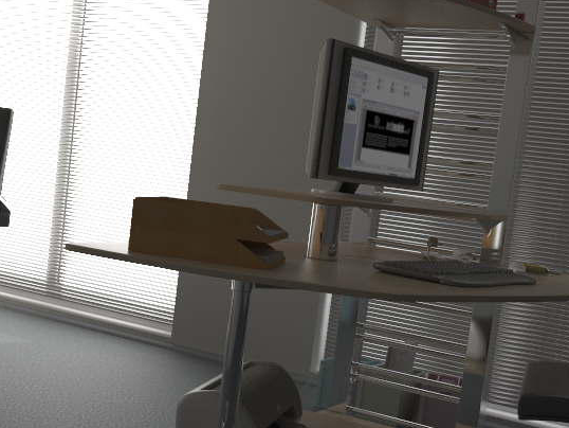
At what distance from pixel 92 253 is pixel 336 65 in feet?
3.07

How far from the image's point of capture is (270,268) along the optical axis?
79.1 inches

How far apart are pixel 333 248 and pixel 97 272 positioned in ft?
9.38

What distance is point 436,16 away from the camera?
286cm

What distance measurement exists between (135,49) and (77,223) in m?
1.01

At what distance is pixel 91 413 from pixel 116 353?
3.51 feet

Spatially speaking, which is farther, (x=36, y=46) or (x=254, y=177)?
(x=36, y=46)

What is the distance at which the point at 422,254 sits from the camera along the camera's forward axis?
2.91m

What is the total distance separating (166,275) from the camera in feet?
15.6

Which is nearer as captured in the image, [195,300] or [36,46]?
[195,300]

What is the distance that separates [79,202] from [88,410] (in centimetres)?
190

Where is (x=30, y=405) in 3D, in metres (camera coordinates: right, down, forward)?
(-0.92, 0.69, 3.35)

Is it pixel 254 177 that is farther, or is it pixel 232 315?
pixel 254 177

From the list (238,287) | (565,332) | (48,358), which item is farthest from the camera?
(48,358)

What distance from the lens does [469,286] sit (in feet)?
7.00

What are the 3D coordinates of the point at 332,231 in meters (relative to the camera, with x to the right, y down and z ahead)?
(0.12, 0.04, 2.38)

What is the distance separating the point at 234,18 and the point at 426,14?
1828 mm

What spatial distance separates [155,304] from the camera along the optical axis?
15.8 feet

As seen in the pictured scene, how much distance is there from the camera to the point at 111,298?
4.96m

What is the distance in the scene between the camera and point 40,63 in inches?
212

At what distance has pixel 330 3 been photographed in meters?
2.87

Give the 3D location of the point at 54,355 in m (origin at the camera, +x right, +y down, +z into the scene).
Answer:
(-1.04, 0.64, 4.19)

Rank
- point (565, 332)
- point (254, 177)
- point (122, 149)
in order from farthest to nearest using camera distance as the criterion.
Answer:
point (122, 149) > point (254, 177) > point (565, 332)
